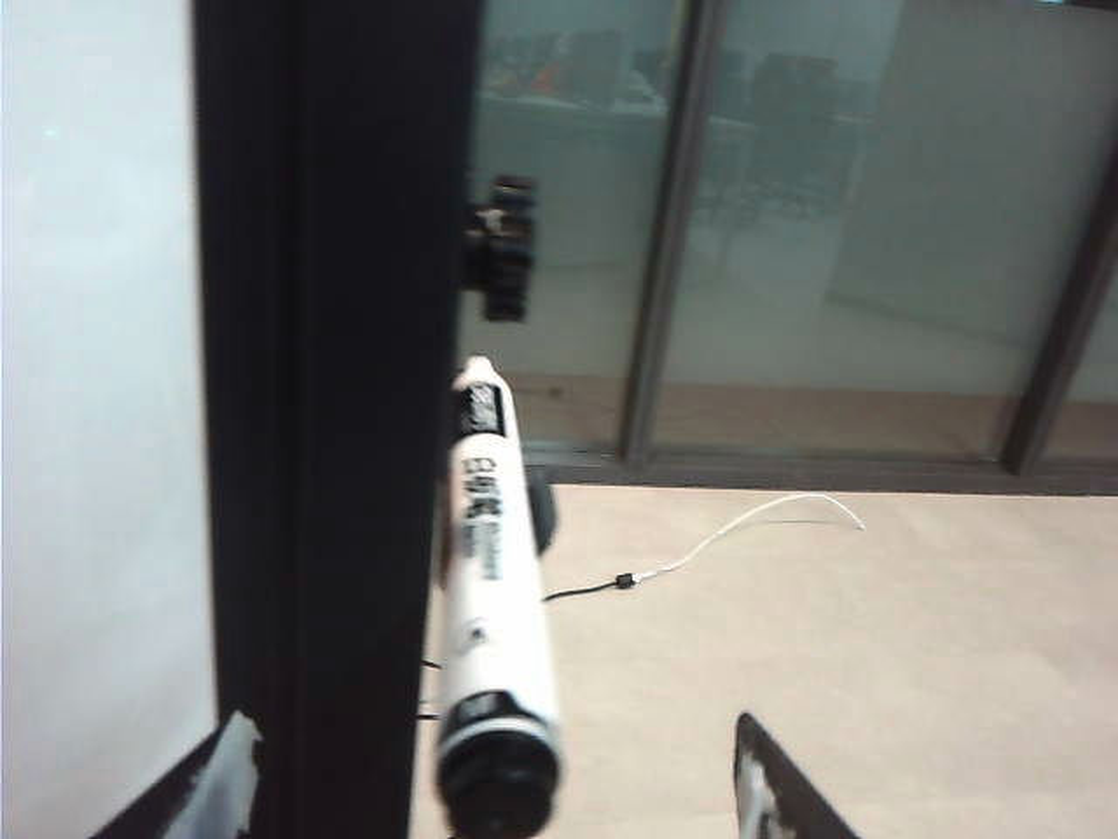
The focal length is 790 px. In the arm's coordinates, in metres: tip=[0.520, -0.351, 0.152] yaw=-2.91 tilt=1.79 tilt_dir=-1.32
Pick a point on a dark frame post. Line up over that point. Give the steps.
Dark frame post: at (341, 402)
Spot straight below the gripper: (494, 726)
Offset right in the picture ≈ -0.027 m
Offset up in the picture ≈ 0.026 m
Picture right, in the arm's axes = (cos(yaw), sin(yaw)) = (cos(-2.91), sin(-2.91)) = (-0.973, -0.230)
Picture up, in the arm's axes = (-sin(yaw), cos(yaw)) = (0.230, -0.973)
Move = offset right · picture right + offset up · picture up = -0.027 · (-0.973, -0.230) + 0.026 · (0.230, -0.973) = (0.032, -0.019) m
Target = tip + move = (0.520, -0.351) + (0.032, -0.019) = (0.552, -0.370) m
Distance to move = √(0.032² + (-0.019)²) = 0.037 m
Lined up to begin with (within 0.02 m)? 0.037 ≥ 0.02, so no
